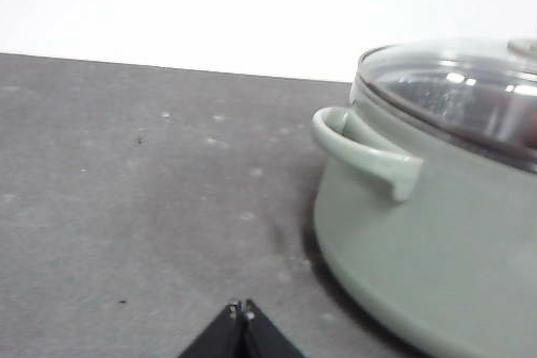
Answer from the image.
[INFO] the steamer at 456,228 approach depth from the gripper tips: 10.2cm
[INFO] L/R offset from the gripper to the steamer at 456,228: Right: 10.4cm
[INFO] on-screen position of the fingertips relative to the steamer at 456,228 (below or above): Below
